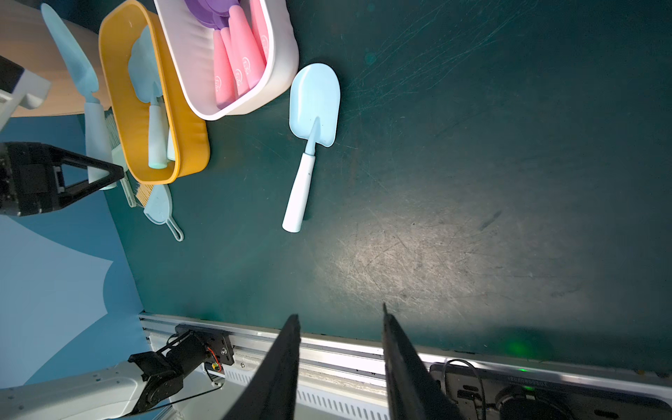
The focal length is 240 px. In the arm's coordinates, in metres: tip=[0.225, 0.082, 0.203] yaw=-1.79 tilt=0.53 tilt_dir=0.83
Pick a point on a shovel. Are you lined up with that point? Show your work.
Shovel: at (316, 88)
Going straight down, the gripper lands at: (416, 214)
Offset right in the image: about -0.123 m
Offset up in the image: about 0.132 m
Image right, in the arm's axes = (cos(yaw), sin(yaw)) = (cos(-1.79), sin(-1.79)) = (-0.217, -0.976)
Image up, in the arm's axes = (-sin(yaw), cos(yaw)) = (0.976, -0.217)
Move = offset right * image right + offset up * image up = -0.123 * (-0.217, -0.976) + 0.132 * (0.976, -0.217) = (0.156, 0.091) m
Goal = tip + move = (0.225, 0.082) + (0.156, 0.091) = (0.381, 0.173) m
Length of the move = sqrt(0.156^2 + 0.091^2) = 0.181 m
Lined up (within 0.02 m)? 0.181 >= 0.02, so no
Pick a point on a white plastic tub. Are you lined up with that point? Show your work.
White plastic tub: at (187, 35)
Going straight down, the gripper lands at: (416, 214)
Offset right in the image: about -0.316 m
Offset up in the image: about 0.209 m
Image right, in the arm's axes = (cos(yaw), sin(yaw)) = (cos(-1.79), sin(-1.79)) = (-0.217, -0.976)
Image up, in the arm's axes = (-sin(yaw), cos(yaw)) = (0.976, -0.217)
Move = offset right * image right + offset up * image up = -0.316 * (-0.217, -0.976) + 0.209 * (0.976, -0.217) = (0.273, 0.263) m
Goal = tip + move = (0.225, 0.082) + (0.273, 0.263) = (0.498, 0.345) m
Length of the move = sqrt(0.273^2 + 0.263^2) = 0.379 m
Lined up (within 0.02 m)? 0.379 >= 0.02, so no
